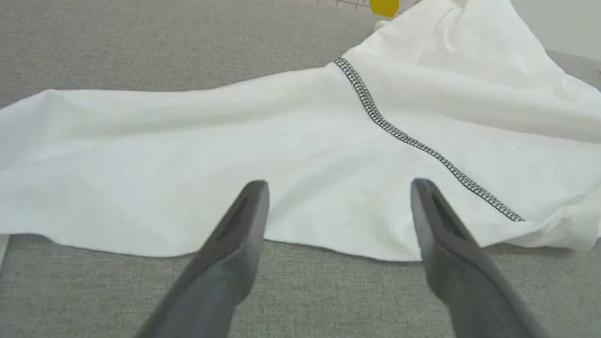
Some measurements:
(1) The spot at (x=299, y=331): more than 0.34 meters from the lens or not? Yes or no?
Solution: No
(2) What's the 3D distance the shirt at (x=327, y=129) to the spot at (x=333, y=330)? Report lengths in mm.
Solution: ~132 millimeters
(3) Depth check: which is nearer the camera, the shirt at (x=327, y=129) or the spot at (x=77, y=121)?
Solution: The spot at (x=77, y=121)
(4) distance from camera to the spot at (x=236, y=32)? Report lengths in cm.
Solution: ~33.4 centimeters
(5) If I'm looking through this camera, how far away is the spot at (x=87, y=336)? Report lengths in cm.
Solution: ~15.4 centimeters
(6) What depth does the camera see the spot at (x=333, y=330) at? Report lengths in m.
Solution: ~0.170 meters
